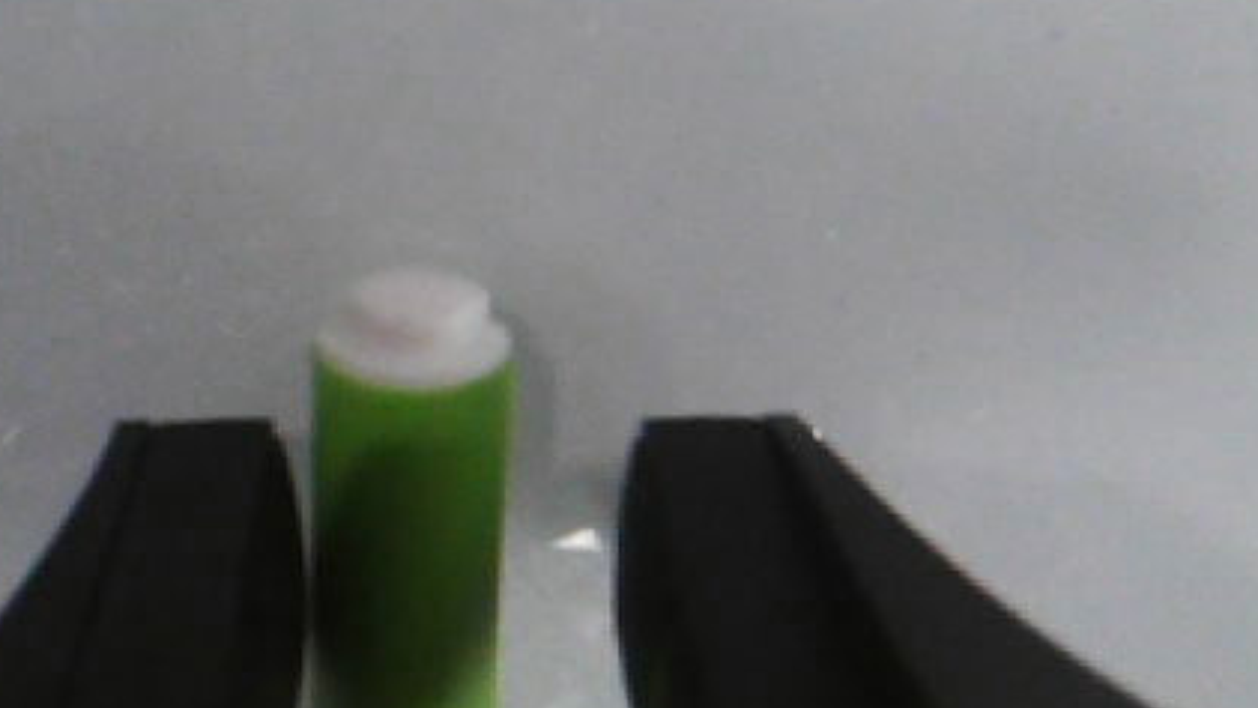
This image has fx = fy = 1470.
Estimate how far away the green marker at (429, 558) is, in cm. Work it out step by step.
Physical size: about 1.4 cm
Opposite edges: (315, 558), (497, 558)
Apparent size = 497 - 315 = 182 px
Distance from the camera = focal length * physical size / apparent size = 1470 * 1.4 / 182 = 11.3 cm
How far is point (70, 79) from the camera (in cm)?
11.6
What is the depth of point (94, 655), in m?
0.085
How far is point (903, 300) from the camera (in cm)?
12.0
